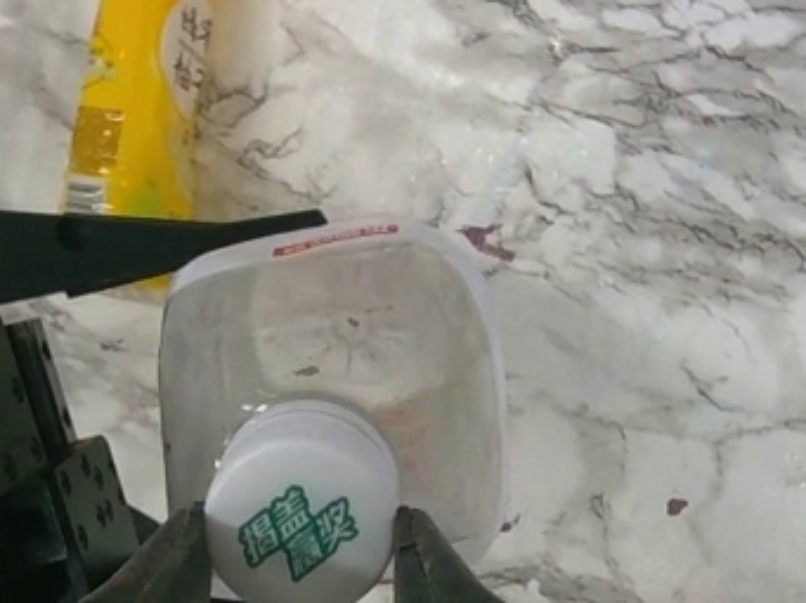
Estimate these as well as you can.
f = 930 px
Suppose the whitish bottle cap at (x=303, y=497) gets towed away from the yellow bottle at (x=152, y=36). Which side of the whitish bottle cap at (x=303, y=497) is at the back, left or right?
left
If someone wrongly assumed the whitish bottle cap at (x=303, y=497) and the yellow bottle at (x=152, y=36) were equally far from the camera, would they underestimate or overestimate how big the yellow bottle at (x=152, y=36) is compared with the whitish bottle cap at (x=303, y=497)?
underestimate
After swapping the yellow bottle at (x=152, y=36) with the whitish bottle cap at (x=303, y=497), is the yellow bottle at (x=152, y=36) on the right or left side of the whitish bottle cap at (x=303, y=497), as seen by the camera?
right
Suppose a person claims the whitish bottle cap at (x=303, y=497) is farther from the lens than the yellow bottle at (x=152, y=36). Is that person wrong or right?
wrong
